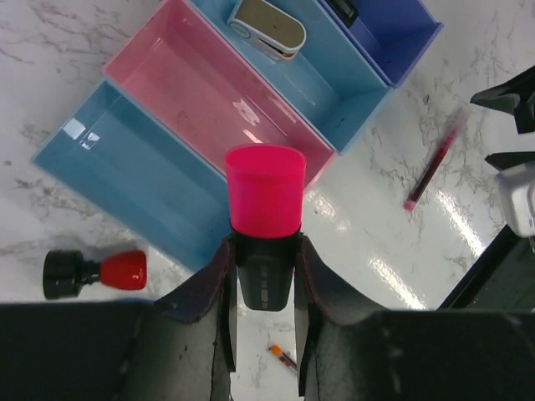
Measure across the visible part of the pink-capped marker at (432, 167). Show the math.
Real size: about 14.4 cm
Edges: (406, 210), (466, 112)
Size in pixels = sqrt((466 - 406)^2 + (210 - 112)^2) = 115 px
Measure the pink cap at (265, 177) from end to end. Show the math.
Real size: about 3.4 cm
Edges: (265, 144), (265, 238)
Size in pixels = 238 - 144 = 94 px
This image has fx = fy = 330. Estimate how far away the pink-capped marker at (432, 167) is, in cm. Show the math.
Distance = focal length * real size / size in pixels = 330 * 14.4 / 115 = 41.3 cm
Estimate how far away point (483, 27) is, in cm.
39.2
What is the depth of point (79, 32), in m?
0.263
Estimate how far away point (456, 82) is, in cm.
39.1
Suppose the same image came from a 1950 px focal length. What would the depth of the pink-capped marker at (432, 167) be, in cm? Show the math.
Distance = focal length * real size / size in pixels = 1950 * 14.4 / 115 = 244.2 cm
